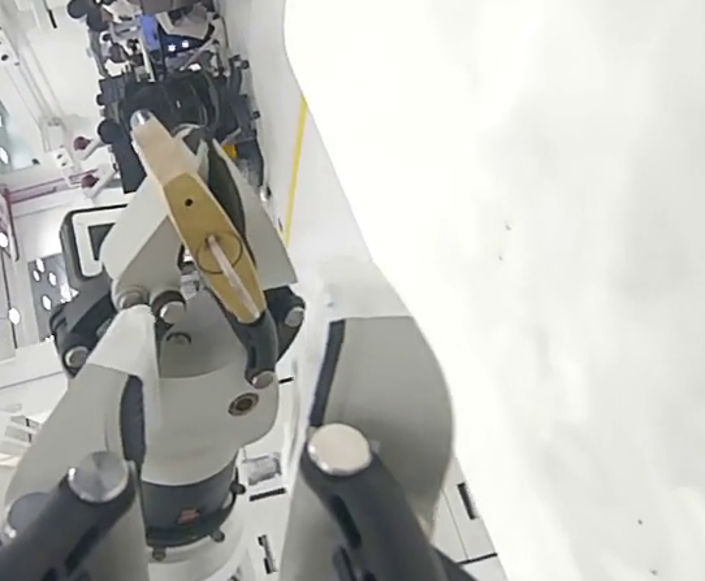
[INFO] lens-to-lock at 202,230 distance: 16.0 cm.
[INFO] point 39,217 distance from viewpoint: 592.2 cm.
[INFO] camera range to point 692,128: 24.0 cm.
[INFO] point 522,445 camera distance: 43.2 cm.
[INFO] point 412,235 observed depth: 50.1 cm.
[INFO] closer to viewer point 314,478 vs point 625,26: Point 314,478.
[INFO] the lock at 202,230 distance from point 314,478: 9.0 cm.
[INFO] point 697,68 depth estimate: 23.1 cm.
